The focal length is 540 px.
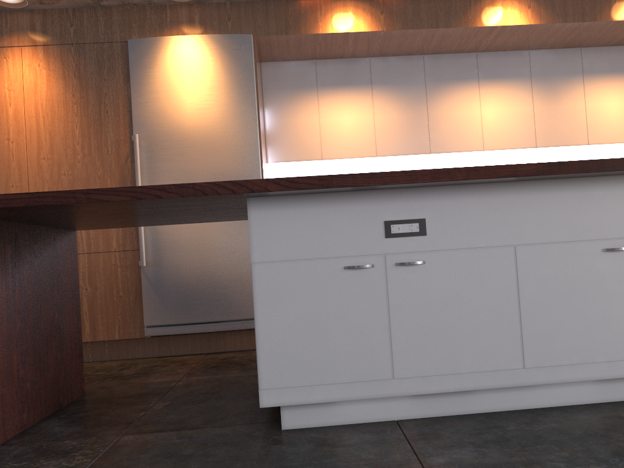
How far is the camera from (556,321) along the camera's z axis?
2.12 metres

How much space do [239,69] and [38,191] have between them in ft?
5.85

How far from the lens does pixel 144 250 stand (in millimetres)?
4033

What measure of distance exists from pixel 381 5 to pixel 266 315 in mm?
3168

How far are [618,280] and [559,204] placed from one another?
0.38 metres

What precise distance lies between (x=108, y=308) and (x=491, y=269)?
3079 millimetres

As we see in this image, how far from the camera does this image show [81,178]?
13.5 ft

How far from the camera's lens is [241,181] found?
6.41 ft

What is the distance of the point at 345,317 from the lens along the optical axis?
208 cm

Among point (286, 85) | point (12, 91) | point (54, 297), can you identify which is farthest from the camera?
point (286, 85)

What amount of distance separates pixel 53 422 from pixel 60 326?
1.69 feet

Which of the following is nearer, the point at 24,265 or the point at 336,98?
the point at 24,265

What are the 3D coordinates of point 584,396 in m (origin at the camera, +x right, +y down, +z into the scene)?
(1.01, 0.61, 2.18)

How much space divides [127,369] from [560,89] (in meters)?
4.32

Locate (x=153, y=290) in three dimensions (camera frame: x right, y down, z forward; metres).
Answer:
(-1.36, 0.34, 4.06)

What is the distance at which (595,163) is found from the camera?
79.9 inches

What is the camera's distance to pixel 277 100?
15.6ft

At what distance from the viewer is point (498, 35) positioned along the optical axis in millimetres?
4533

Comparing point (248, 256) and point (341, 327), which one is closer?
point (341, 327)

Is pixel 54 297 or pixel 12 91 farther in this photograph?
pixel 12 91

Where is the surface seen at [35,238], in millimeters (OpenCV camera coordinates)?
(-1421, -34, 2557)

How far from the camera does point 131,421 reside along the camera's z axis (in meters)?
2.37

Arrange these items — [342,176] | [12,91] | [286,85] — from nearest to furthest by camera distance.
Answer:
1. [342,176]
2. [12,91]
3. [286,85]
